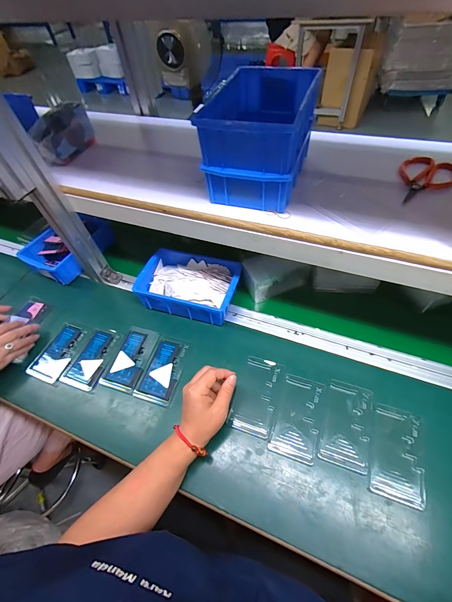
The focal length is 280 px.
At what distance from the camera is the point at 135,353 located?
0.547 m

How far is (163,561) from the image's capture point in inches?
9.95

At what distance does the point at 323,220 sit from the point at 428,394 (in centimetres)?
34.2

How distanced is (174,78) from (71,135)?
3.187ft

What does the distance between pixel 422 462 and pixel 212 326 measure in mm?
395

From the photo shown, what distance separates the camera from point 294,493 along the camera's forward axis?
15.70 inches

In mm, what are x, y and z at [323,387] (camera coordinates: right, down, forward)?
(166, 147, 474)

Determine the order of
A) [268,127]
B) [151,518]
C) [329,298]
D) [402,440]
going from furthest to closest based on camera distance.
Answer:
[329,298]
[402,440]
[151,518]
[268,127]

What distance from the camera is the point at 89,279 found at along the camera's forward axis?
671 mm

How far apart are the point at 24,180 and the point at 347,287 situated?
0.618 metres

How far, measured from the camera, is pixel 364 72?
214.2 cm

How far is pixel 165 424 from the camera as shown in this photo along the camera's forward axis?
18.62 inches

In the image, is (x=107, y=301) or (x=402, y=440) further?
(x=107, y=301)

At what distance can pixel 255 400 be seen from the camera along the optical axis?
18.79 inches

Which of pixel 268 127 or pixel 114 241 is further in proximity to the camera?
pixel 114 241

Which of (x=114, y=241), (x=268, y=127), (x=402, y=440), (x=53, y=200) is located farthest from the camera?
(x=114, y=241)

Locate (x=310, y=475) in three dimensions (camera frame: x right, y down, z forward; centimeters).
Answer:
(12.4, 25.8, 41.0)

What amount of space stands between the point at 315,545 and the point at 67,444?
795mm

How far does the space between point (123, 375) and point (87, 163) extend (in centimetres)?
43.9

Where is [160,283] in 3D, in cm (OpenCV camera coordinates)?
(-13.9, -3.7, 58.9)

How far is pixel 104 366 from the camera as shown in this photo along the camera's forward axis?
0.531m

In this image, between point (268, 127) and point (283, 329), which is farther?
point (283, 329)

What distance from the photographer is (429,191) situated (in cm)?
41.0
